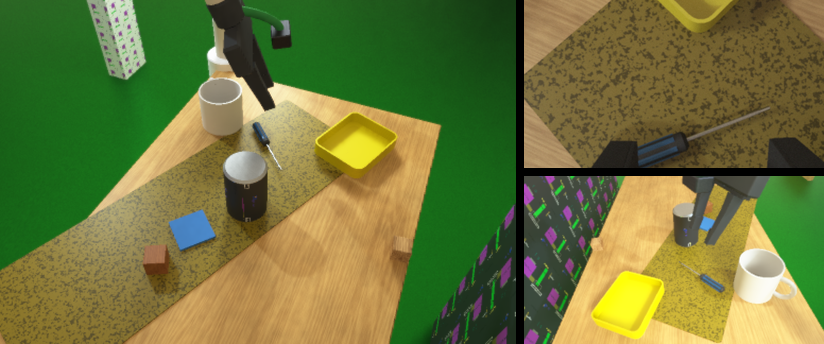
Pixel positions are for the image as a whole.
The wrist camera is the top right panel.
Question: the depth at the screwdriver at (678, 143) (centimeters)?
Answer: 21.8 cm.

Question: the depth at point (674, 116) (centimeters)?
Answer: 23.8 cm.

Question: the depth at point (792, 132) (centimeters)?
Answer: 23.3 cm.

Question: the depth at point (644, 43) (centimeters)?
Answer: 24.6 cm.

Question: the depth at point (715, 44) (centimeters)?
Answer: 24.4 cm.

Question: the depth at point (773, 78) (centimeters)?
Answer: 23.9 cm.

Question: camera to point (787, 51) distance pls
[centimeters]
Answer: 24.1 cm.

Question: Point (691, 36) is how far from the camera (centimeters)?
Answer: 24.5 cm.

